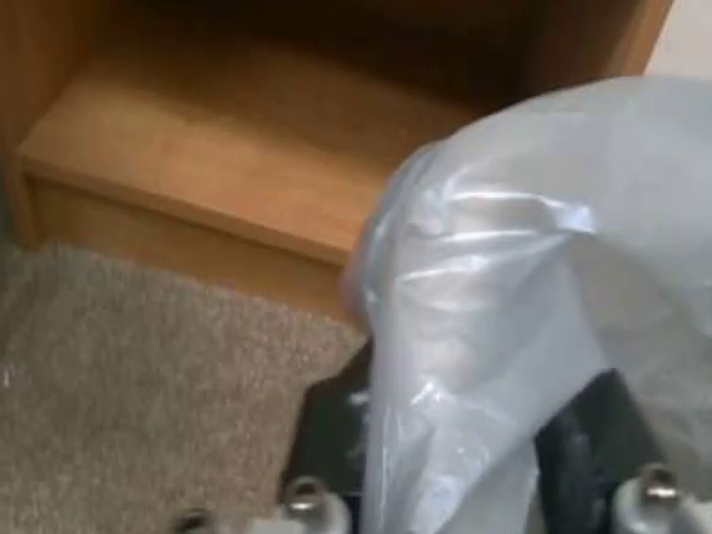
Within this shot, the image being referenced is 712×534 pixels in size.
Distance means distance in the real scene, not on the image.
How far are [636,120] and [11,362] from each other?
0.41 metres

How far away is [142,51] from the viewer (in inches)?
20.34

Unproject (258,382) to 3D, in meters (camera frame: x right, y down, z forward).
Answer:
(-0.069, 0.064, 0.436)

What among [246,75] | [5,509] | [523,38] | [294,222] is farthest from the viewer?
[523,38]

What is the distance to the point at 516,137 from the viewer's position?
129mm

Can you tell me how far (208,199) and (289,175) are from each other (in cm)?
6.5

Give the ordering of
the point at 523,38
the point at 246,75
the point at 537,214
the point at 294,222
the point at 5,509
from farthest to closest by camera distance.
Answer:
the point at 523,38
the point at 246,75
the point at 294,222
the point at 5,509
the point at 537,214

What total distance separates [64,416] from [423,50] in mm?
414

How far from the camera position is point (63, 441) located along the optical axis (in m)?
0.38

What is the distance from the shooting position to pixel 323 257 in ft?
1.46

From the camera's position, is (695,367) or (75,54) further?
(75,54)

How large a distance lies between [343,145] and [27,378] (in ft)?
0.87

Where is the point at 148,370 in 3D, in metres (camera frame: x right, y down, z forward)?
(-0.142, 0.055, 0.424)

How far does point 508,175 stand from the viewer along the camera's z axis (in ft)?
0.41

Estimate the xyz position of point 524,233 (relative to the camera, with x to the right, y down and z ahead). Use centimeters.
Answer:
(3.4, -0.5, 11.8)

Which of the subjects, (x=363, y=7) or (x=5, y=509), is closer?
(x=5, y=509)

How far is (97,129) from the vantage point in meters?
0.46

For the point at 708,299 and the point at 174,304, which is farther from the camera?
the point at 174,304

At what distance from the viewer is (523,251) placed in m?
0.12

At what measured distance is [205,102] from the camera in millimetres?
499

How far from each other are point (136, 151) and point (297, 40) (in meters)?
0.19

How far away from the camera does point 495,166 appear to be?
0.410ft

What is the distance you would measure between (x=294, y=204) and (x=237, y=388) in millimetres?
111
